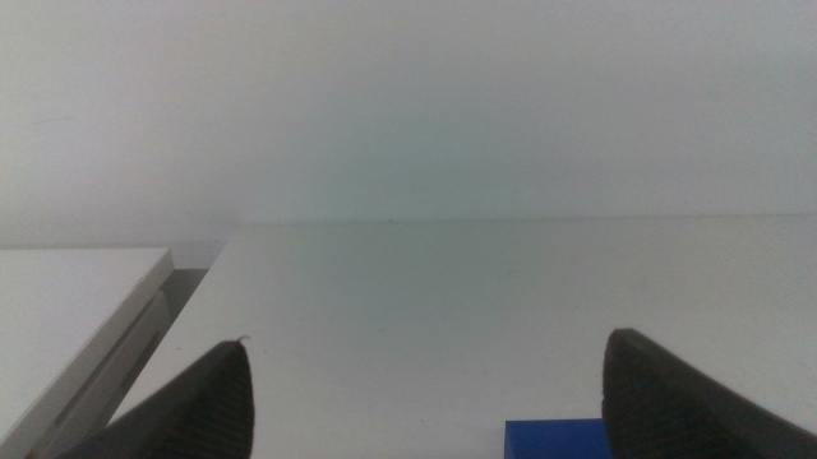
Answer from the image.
[request] If the white slab seen at (429,327) were mistakenly moved to exactly where the blue block seen at (568,439) is, would it shift to the right or left?
[1] left
[2] right
[reply] [2]
[request] Seen from in front of a backlit sign showing this photo, does the blue block seen at (568,439) appear to the left or right of the white slab seen at (429,327)?
[1] right
[2] left
[reply] [1]
[request] A list sorted from nearest to farthest from the camera puts the white slab seen at (429,327) before the blue block seen at (568,439). Is that order wrong or correct?
[1] correct
[2] wrong
[reply] [2]
